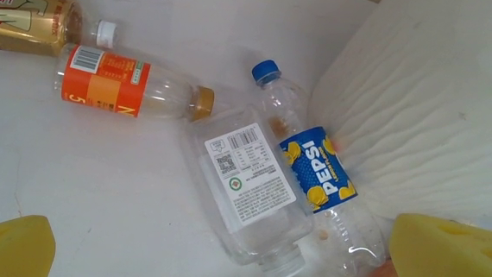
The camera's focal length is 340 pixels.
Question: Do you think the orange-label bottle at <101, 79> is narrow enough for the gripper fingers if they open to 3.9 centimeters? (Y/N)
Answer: N.

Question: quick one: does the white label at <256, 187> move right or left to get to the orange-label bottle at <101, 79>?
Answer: left

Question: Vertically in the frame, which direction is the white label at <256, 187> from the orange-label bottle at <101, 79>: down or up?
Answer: down

